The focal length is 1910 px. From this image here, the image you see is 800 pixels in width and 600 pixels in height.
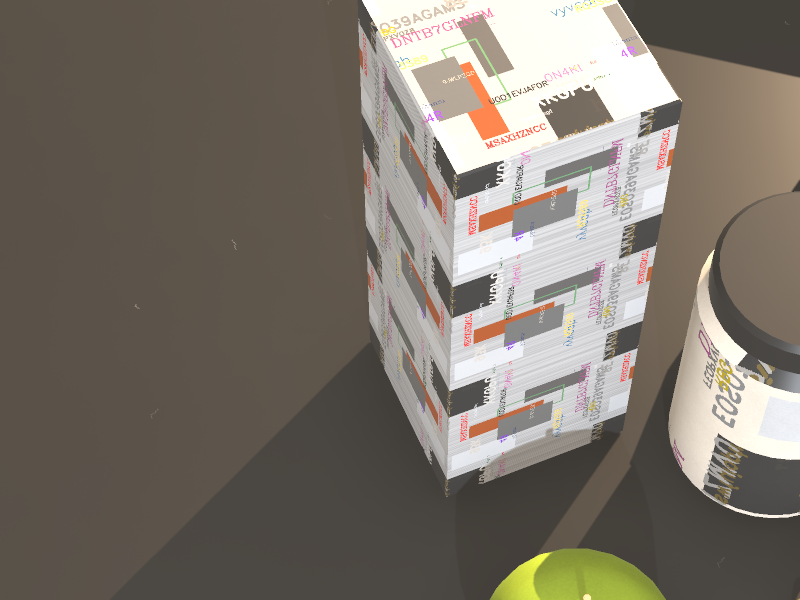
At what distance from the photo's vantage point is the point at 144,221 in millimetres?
768

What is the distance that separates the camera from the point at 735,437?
0.650m

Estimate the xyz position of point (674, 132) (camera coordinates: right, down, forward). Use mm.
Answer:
(81, -49, 564)

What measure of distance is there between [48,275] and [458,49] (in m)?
0.254

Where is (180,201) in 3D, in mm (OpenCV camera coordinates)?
(-89, -40, 774)

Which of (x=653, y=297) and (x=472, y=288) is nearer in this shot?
(x=472, y=288)

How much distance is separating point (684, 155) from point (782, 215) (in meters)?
0.159

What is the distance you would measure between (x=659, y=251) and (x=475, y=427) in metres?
0.138

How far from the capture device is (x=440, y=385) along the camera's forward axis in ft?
2.116

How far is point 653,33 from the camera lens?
0.821 meters

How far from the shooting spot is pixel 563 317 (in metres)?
0.626

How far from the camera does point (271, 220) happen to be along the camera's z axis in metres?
0.768

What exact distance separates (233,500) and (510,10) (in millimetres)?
225

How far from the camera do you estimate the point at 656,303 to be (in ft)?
2.444

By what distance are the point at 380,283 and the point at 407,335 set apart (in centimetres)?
2.5

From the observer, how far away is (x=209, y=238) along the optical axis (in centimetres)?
76.3

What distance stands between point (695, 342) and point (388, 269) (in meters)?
0.108

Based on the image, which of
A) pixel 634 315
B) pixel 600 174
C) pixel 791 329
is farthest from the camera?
pixel 634 315

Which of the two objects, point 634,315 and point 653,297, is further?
point 653,297

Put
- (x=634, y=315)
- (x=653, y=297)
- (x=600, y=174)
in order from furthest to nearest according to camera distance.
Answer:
(x=653, y=297), (x=634, y=315), (x=600, y=174)

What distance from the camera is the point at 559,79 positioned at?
557 millimetres

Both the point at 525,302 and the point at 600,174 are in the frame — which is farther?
the point at 525,302

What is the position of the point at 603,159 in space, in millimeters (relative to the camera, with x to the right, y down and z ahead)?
(60, -41, 560)
